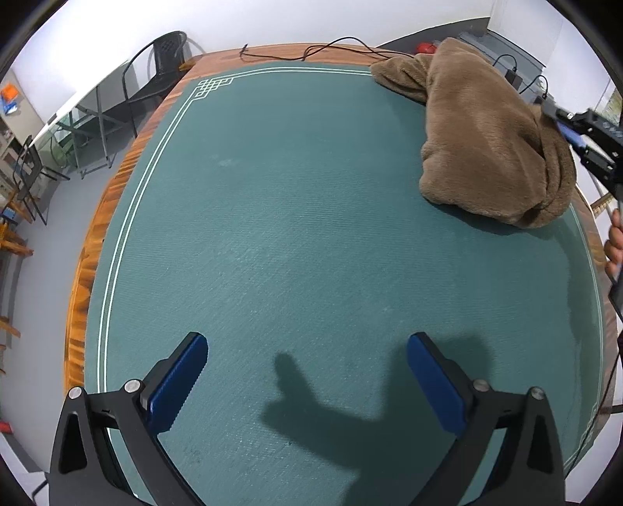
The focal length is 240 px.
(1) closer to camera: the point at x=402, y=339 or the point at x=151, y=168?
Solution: The point at x=402, y=339.
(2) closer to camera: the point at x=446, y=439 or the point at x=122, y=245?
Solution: The point at x=446, y=439.
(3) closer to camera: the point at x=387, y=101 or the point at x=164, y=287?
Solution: The point at x=164, y=287.
